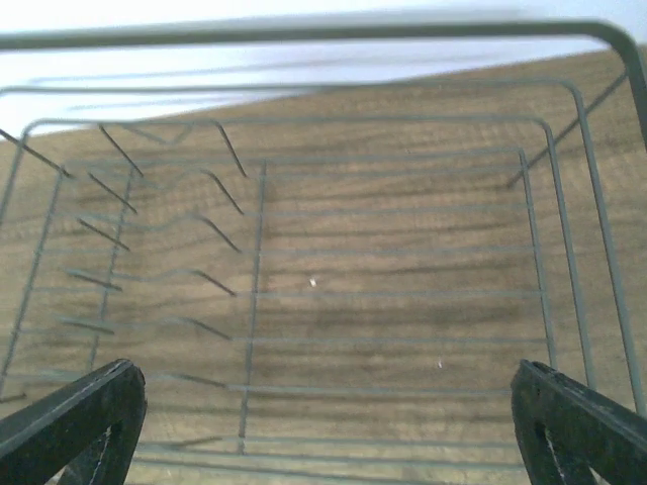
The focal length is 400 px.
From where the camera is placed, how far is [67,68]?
0.29m

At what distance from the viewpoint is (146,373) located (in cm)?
28.2

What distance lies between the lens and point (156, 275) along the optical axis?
303 millimetres

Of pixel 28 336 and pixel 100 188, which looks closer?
pixel 28 336

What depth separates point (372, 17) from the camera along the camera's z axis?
0.27 metres

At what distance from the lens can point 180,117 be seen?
1.134 ft

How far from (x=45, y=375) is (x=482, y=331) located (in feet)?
1.04

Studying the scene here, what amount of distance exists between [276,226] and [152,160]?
12.7cm

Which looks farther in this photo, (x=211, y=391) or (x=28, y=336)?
(x=28, y=336)

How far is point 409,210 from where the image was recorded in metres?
0.30

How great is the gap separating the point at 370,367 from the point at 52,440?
22.7cm

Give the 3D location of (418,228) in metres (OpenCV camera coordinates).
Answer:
(0.073, -0.010, 0.297)

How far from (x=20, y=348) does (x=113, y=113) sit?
203 mm

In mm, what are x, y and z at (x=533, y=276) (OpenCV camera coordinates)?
(151, 24, 280)

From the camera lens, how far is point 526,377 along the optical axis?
0.09 meters

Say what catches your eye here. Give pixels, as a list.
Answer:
- wire dish rack (303, 293)

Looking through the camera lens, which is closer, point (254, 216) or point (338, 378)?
point (338, 378)

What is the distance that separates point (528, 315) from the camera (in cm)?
27.2
